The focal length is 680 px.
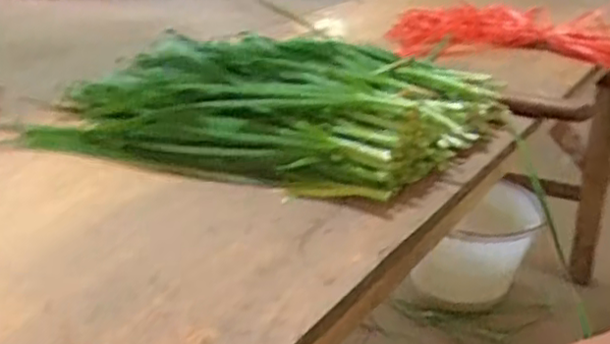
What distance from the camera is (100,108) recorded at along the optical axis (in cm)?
69.4

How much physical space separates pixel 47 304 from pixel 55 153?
22.1 centimetres

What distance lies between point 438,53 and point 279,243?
520 millimetres

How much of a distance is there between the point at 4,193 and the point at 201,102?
186 millimetres

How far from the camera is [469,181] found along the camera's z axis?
1.969ft

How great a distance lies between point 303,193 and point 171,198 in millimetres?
110

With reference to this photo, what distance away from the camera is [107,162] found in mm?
624

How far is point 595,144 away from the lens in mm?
1348

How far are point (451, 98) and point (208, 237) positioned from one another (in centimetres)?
28.4

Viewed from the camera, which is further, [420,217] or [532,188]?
[532,188]

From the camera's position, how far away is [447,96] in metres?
0.648

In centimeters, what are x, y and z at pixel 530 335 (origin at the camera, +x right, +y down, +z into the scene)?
(47.6, 34.4, 142.2)

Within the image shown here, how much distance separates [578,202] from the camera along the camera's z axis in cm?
152.1

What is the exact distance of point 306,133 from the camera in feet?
1.896

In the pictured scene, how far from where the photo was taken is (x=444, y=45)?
0.947 m

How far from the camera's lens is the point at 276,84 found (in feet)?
2.051

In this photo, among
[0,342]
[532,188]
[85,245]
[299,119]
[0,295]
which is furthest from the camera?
[532,188]

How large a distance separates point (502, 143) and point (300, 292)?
305 mm

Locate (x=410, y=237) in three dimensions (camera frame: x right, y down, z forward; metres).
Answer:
(0.080, 0.049, 0.512)

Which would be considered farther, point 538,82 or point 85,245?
point 538,82

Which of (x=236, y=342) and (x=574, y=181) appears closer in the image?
(x=236, y=342)

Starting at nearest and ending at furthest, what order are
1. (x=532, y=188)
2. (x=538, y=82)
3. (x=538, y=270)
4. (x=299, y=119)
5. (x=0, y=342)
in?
1. (x=0, y=342)
2. (x=299, y=119)
3. (x=538, y=82)
4. (x=532, y=188)
5. (x=538, y=270)

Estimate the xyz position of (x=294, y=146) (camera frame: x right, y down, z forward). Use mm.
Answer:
(-9, -21, 577)
